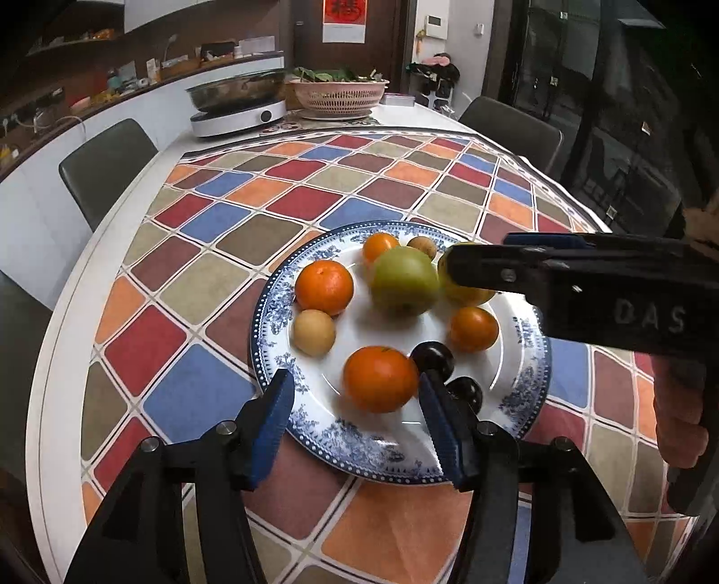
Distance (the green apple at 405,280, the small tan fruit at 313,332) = 6.1 centimetres
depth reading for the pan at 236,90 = 41.9 centimetres
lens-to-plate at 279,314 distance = 18.5 centimetres
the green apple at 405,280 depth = 15.7 centimetres
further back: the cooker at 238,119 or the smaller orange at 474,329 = the cooker
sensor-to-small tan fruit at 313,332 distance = 16.2 centimetres
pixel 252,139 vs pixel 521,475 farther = pixel 252,139
